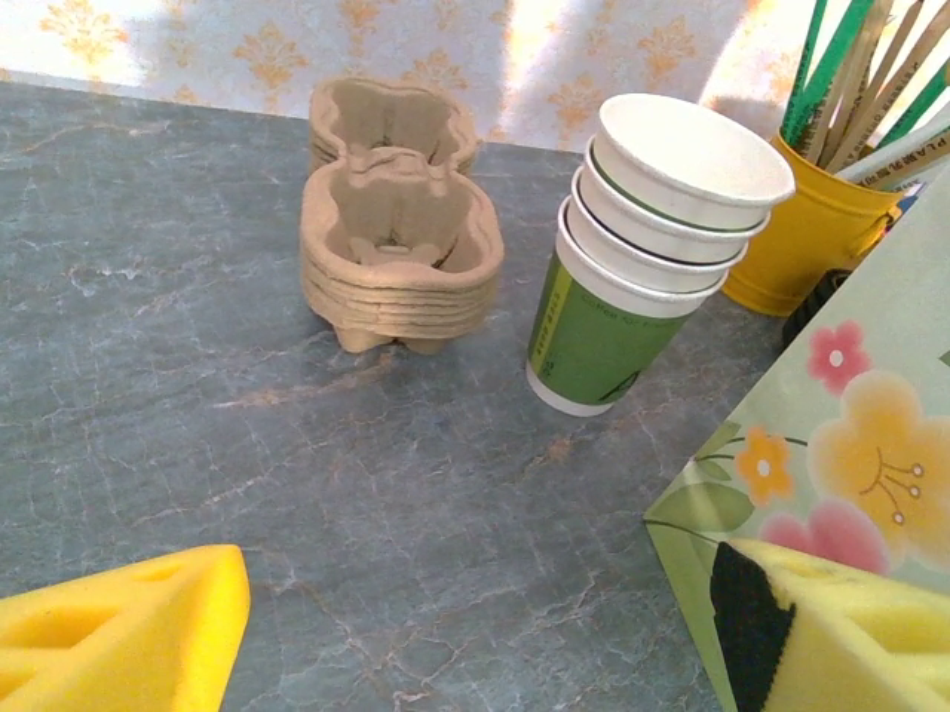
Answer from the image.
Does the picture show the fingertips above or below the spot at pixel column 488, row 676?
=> Above.
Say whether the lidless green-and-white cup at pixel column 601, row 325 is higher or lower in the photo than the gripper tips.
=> Higher.
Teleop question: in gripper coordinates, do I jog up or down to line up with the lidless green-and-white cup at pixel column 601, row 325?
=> Down.
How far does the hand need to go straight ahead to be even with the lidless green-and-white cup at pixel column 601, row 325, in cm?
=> About 20cm.
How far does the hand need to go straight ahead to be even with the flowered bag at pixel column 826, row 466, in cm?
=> About 9cm.
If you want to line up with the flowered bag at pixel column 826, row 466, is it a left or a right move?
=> Right.
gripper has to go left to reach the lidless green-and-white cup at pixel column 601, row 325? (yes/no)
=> No.
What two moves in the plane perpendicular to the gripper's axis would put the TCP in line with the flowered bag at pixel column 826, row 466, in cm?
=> 12cm to the right / 4cm down.
